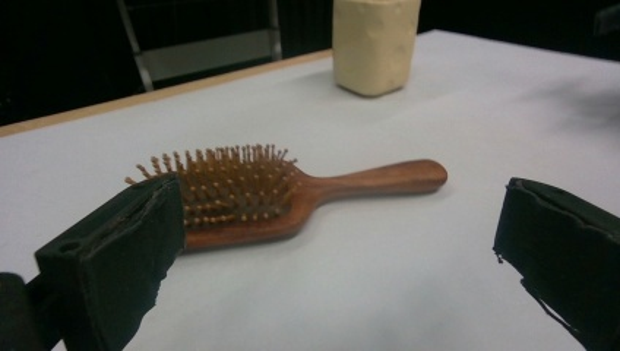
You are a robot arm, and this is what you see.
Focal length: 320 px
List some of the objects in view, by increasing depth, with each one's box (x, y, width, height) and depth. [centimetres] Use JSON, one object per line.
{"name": "wooden hairbrush", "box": [136, 145, 311, 105], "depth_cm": 20.4}
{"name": "beige container", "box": [332, 0, 89, 97], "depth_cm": 36.1}

